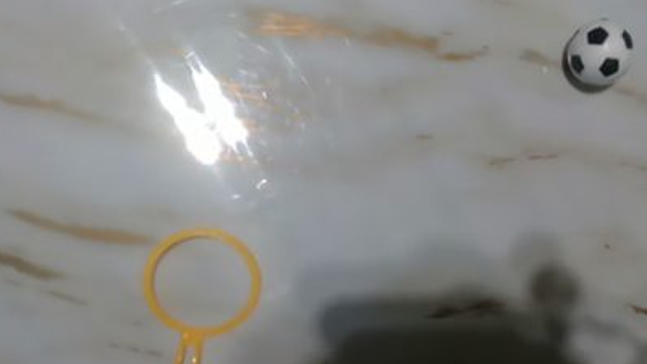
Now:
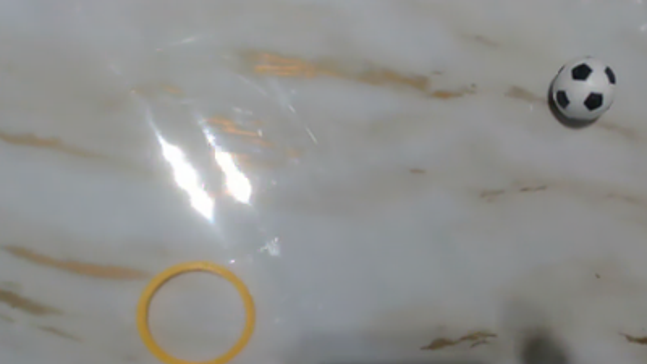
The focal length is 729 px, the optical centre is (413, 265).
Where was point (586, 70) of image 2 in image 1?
[602, 34]
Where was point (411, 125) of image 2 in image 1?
[421, 89]
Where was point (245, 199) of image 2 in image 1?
[251, 164]
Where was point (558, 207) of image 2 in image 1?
[570, 176]
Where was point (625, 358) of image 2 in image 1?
[632, 328]
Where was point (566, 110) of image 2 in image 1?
[581, 75]
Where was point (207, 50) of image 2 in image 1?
[211, 9]
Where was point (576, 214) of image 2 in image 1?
[588, 182]
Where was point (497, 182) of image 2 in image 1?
[507, 148]
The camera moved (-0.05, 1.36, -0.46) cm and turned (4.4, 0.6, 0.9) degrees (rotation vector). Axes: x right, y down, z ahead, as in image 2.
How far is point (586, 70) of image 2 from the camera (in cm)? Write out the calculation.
Match in image 1: (602, 34)
Lens distortion: small
Corrected for the turn = (602, 34) rotated by (-4.4, -0.6, -0.9) degrees = (587, 92)
Shift in y = 92 − 70 = 22 px
Pixels from centre = 92 − 265 = -173 px
Depth = (focal length × move down − pixels from centre × move ahead) / shift = (729 × 1.36 − (-173) × (-0.46)) / 22 = (991.44 − 79.58) / 22 = 911.86 / 22 = 41.4 cm
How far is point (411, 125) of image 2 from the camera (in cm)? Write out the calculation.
Match in image 1: (421, 89)
Lens distortion: small
Corrected for the turn = (421, 89) rotated by (-4.4, -0.6, -0.9) degrees = (411, 147)
Shift in y = 147 − 125 = 22 px
Pixels from centre = 147 − 265 = -118 px
Depth = (focal length × move down − pixels from centre × move ahead) / shift = (729 × 1.36 − (-118) × (-0.46)) / 22 = (991.44 − 54.28) / 22 = 937.16 / 22 = 42.6 cm
